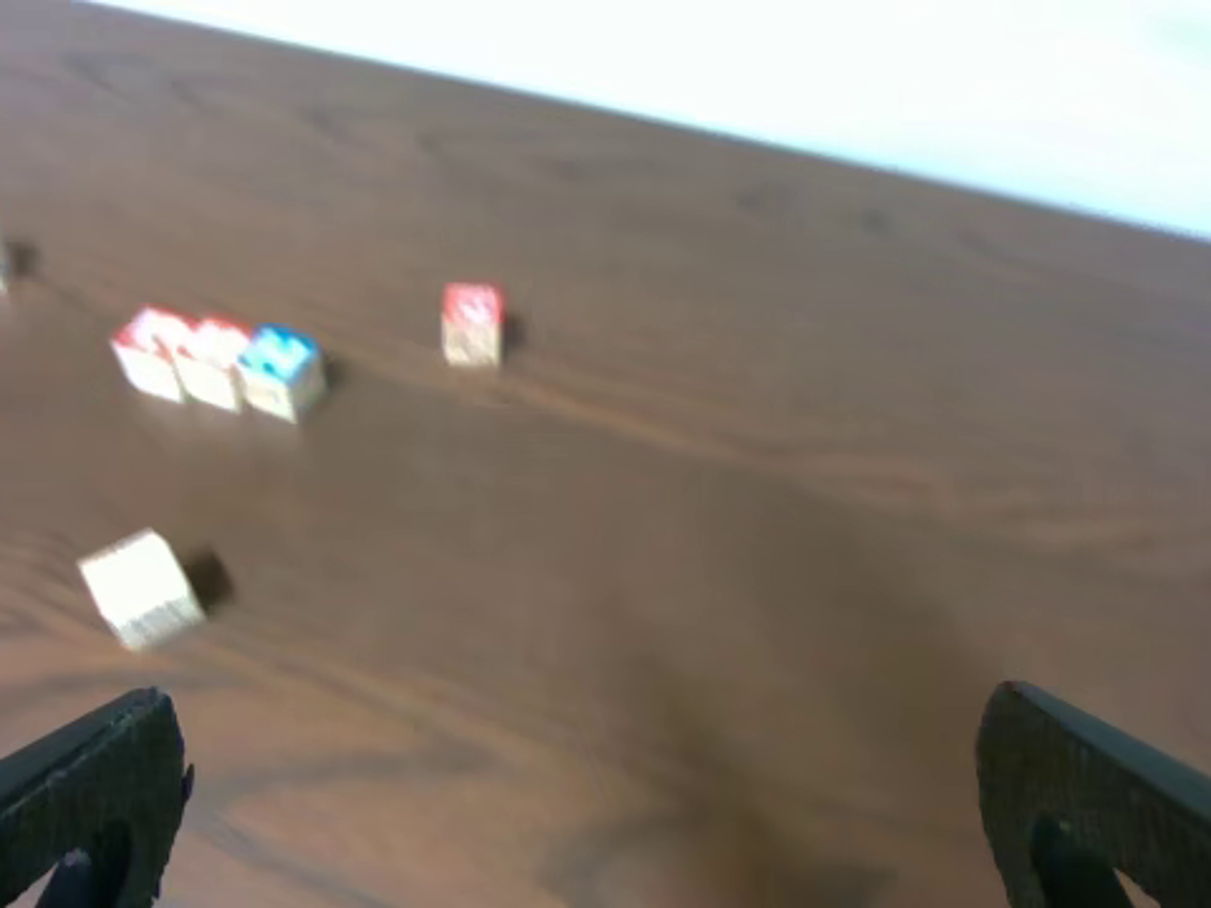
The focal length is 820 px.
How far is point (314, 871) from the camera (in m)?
0.290
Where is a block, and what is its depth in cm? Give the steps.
Pixel: (134, 578)
Opposite edges: (117, 543), (166, 640)
Size in pixels = sqrt((166 - 117)^2 + (640 - 543)^2) = 109 px
Actual size: about 4.4 cm
Depth = focal length * actual size / size in pixels = 820 * 4.4 / 109 = 33.1 cm
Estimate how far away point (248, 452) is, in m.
0.406
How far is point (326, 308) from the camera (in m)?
0.479
